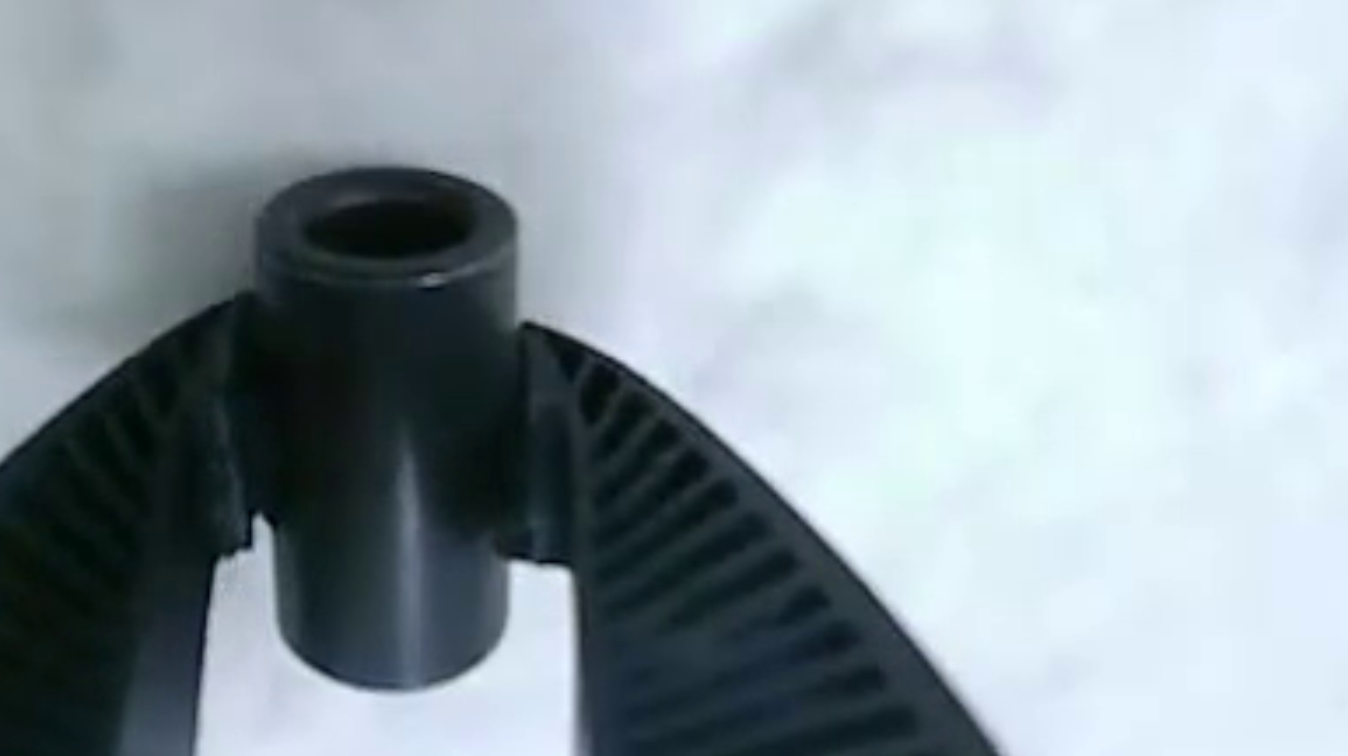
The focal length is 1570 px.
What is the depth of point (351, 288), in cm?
11.8
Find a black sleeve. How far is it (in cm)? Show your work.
Position in the image: (386, 484)
Edges: (368, 687), (385, 169)
Span in the image = sqrt((385 - 368)**2 + (687 - 169)**2) = 518 px
True span ~ 4.3 cm
Depth = focal length * true span / span in the image = 1570 * 4.3 / 518 = 13.0 cm
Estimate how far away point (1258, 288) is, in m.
0.140
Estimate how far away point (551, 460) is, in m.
0.123
